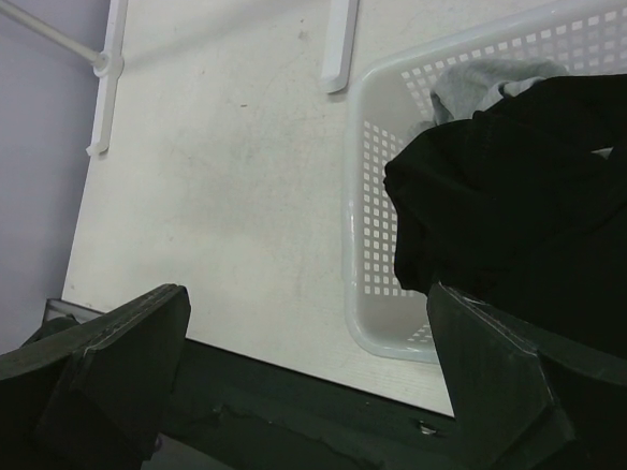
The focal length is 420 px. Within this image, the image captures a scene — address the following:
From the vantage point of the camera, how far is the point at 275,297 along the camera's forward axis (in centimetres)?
53.4

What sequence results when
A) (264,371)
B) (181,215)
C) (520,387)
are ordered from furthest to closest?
(181,215), (264,371), (520,387)

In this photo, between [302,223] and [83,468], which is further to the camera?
[302,223]

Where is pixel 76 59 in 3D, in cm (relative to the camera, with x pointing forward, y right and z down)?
(81.8, -46.9, -34.7)

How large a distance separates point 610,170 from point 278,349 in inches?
15.50

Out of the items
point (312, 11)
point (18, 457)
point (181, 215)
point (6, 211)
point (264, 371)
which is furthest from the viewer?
point (6, 211)

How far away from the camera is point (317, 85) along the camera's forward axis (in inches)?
21.75

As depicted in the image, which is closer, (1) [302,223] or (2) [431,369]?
(2) [431,369]

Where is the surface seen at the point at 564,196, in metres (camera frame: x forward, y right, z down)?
(0.244, 0.145, -0.022)

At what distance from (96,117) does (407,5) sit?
61.6cm

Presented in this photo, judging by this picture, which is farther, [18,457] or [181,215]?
[181,215]

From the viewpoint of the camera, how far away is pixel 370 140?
15.70 inches

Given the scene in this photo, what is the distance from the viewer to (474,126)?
24.0cm

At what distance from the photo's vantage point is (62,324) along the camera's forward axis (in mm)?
545

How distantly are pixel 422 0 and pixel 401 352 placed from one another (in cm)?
40.5

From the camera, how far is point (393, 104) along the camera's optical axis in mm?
407

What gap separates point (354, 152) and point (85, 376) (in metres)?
0.333

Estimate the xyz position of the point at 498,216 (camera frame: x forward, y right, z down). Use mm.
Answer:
(236, 104, -11)

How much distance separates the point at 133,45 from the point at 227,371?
648mm

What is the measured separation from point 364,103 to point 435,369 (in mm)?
267

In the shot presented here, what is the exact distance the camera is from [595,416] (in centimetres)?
6.3

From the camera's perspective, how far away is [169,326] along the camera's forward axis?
0.414 feet

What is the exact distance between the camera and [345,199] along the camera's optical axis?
0.381 meters
